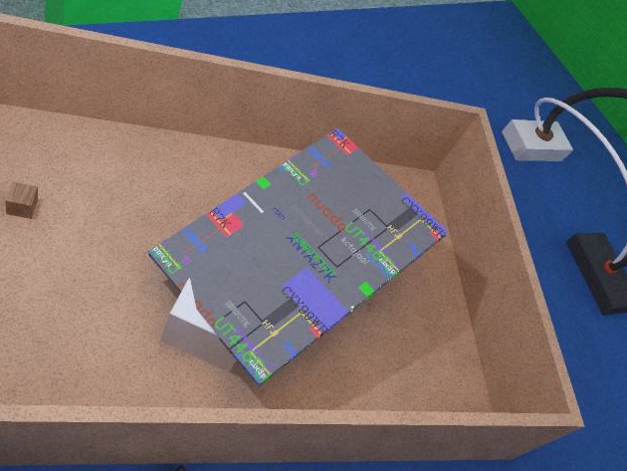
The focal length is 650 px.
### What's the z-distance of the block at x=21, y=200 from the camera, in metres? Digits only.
0.635

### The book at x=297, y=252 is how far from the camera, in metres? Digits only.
0.631

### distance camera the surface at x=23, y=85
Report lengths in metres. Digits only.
0.696

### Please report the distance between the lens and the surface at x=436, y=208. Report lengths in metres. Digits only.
0.856

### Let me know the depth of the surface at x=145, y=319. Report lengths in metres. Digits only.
0.637

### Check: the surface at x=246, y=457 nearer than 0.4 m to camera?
no

